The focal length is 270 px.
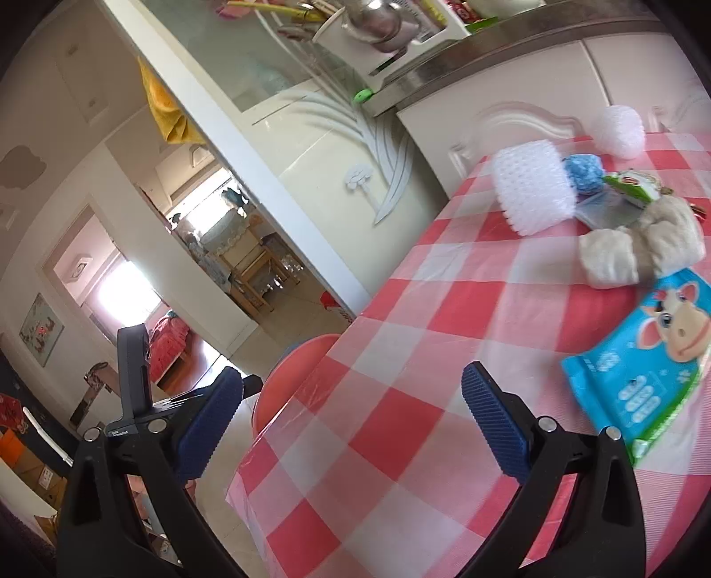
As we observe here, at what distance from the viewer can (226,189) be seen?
13.904 ft

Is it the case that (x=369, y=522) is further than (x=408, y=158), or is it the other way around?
(x=408, y=158)

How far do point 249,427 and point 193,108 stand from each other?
1.466m

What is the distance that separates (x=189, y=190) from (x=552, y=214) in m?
5.537

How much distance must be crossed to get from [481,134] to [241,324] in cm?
236.7

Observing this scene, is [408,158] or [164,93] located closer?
[164,93]

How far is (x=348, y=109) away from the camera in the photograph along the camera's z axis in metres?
0.499

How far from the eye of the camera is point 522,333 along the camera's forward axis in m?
0.155

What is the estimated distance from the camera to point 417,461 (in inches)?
5.51

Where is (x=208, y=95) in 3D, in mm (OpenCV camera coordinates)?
(-249, -337, 333)

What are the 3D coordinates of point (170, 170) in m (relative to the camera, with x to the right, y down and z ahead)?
(-3.020, -2.001, 3.476)

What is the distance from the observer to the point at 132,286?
3257 millimetres

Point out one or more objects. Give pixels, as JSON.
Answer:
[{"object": "blue wet-wipe pack", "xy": [645, 369]}, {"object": "crumpled beige tissue", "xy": [640, 249]}, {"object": "blue ball", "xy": [582, 171]}, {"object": "green packet", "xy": [631, 185]}, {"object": "white foam net", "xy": [531, 191]}]

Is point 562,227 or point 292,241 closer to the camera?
point 562,227

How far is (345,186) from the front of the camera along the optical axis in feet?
1.748

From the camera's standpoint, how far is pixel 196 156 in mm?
3864

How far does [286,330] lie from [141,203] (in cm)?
165.7

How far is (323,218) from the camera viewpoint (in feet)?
1.689
